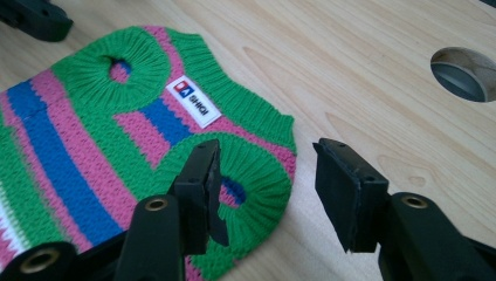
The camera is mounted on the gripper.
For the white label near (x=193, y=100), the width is 1.4 centimetres.
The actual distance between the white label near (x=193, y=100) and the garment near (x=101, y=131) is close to 5.5 centimetres.
